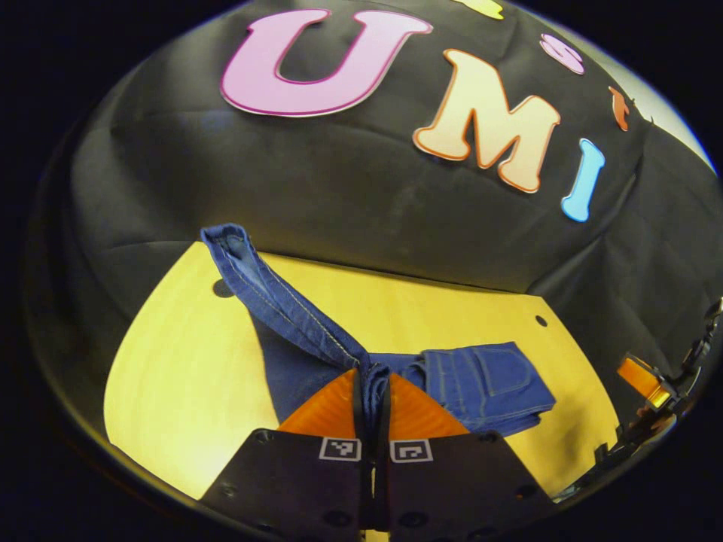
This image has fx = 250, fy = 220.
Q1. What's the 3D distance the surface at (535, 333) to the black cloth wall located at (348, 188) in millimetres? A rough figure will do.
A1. A straight line from the surface at (535, 333) to the black cloth wall located at (348, 188) would be 637 millimeters long.

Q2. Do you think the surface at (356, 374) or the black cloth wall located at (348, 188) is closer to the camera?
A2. Of the surface at (356, 374) and the black cloth wall located at (348, 188), the lower depth value goes to the surface at (356, 374).

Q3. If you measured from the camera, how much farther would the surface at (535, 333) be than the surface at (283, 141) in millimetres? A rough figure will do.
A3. The distance from the camera to the surface at (535, 333) exceeds that to the surface at (283, 141) by 194 millimeters.

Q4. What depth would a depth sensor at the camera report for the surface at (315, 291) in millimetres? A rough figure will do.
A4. The surface at (315, 291) appears at a camera distance of 471 millimeters.

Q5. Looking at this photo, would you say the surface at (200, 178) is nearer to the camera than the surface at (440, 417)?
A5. No

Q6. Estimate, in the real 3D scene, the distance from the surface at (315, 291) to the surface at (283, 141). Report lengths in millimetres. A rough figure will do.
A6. A straight line from the surface at (315, 291) to the surface at (283, 141) would be 323 millimeters long.

